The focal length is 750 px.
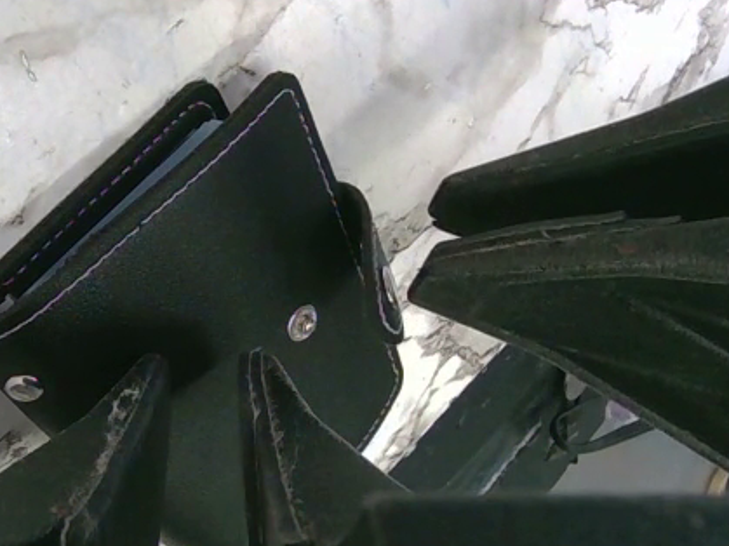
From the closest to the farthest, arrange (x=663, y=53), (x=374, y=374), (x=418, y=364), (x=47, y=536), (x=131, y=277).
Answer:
1. (x=47, y=536)
2. (x=131, y=277)
3. (x=374, y=374)
4. (x=418, y=364)
5. (x=663, y=53)

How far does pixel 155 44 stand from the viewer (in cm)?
14.0

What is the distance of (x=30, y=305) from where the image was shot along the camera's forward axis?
0.122 meters

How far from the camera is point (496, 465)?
0.338 m

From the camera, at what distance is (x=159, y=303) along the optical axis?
0.140 metres

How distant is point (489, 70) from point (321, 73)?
77 mm

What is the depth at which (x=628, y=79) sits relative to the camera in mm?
323

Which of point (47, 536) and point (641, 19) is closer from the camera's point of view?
point (47, 536)

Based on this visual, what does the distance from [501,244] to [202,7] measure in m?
0.074

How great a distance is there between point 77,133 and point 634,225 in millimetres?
97

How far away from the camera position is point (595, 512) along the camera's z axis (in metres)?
0.036

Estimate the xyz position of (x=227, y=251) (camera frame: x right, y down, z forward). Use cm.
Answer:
(-2.8, -0.4, 14.9)

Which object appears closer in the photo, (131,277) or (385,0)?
(131,277)

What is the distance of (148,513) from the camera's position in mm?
116

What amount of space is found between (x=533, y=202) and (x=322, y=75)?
0.203ft

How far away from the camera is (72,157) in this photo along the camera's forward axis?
5.22 inches

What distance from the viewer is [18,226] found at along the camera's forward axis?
0.128 meters

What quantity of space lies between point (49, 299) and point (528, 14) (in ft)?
0.596

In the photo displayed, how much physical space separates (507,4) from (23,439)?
18.3cm

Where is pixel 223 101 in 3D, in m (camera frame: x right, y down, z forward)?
(-0.030, -0.036, 0.156)

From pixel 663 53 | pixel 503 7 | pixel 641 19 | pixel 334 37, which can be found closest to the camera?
pixel 334 37

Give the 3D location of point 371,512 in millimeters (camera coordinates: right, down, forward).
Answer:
(0, 12, 38)

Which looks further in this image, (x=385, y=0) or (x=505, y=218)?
(x=385, y=0)
